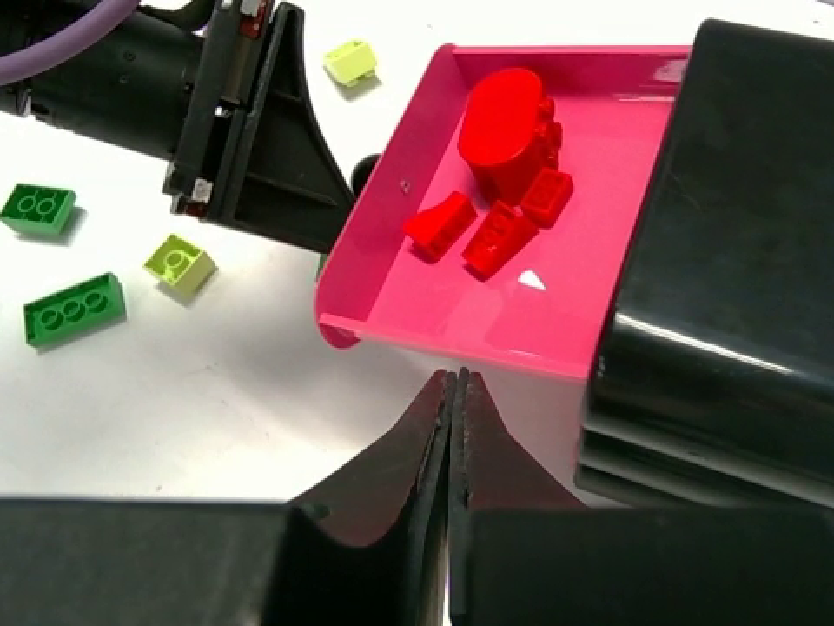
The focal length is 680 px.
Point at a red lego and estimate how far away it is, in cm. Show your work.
Position in the image: (438, 225)
Endpoints: (415, 244), (472, 205)
Size in the image = sqrt((472 - 415)**2 + (244 - 205)**2) = 69 px
Actual size ~ 3.4 cm
Distance = focal length * actual size / size in the image = 680 * 3.4 / 69 = 33.5 cm
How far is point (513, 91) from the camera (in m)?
0.331
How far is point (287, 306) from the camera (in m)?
0.460
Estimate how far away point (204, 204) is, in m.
0.289
